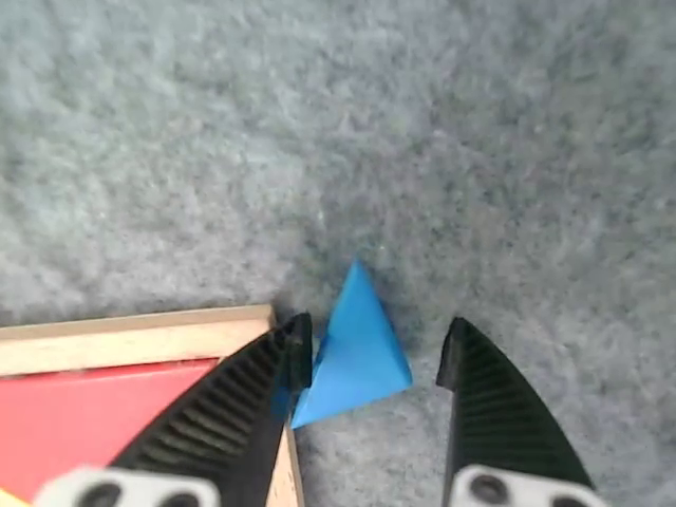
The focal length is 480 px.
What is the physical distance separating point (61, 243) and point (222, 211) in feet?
0.14

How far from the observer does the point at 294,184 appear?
0.367 ft

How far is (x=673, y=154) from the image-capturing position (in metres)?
0.11

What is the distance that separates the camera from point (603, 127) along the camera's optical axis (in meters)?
0.10

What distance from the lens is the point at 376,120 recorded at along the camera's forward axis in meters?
0.11

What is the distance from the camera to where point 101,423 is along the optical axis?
0.398 feet

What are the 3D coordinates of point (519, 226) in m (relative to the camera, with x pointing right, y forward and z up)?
(0.044, 0.113, 0.005)

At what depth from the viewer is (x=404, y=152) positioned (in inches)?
4.27

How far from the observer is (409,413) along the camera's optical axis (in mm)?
130

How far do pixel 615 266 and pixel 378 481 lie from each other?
85 millimetres

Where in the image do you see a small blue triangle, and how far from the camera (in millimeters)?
(357, 349), 116 millimeters

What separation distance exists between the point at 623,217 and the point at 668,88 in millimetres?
29

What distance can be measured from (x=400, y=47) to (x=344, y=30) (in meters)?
0.01

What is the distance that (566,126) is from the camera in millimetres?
105

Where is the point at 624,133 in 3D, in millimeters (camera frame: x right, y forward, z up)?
(64, 105, 25)
